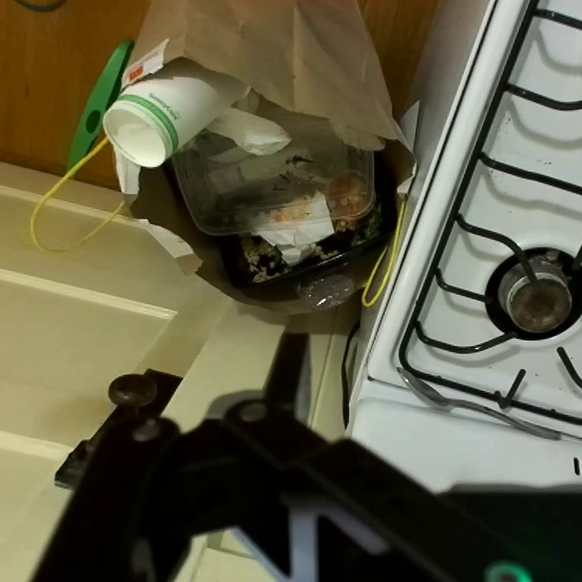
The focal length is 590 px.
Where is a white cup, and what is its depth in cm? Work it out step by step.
Pixel: (166, 107)
Endpoints: (116, 149), (210, 71)
Span in pixels = sqrt((210 - 116)^2 + (149 - 71)^2) = 122 px
Real span ≈ 11.7 cm
Depth = focal length * real span / span in pixels = 590 * 11.7 / 122 = 56.6 cm
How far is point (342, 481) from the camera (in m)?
0.088
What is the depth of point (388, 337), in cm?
59.4
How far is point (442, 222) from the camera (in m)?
0.537
